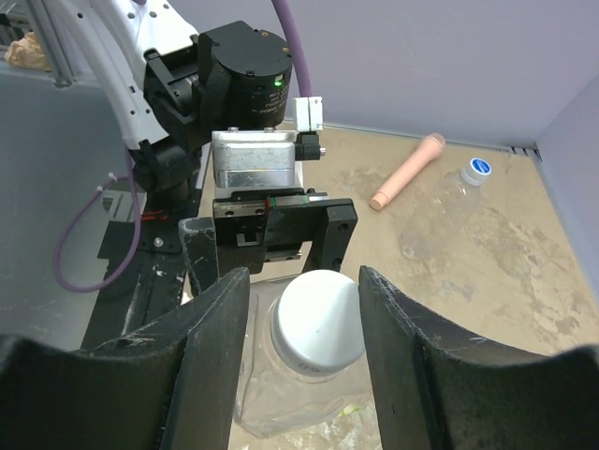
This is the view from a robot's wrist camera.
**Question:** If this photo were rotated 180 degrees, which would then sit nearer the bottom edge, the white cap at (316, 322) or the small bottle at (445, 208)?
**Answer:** the small bottle

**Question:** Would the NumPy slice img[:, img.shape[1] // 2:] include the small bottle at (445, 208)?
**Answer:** yes

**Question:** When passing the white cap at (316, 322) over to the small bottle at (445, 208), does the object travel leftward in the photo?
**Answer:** no

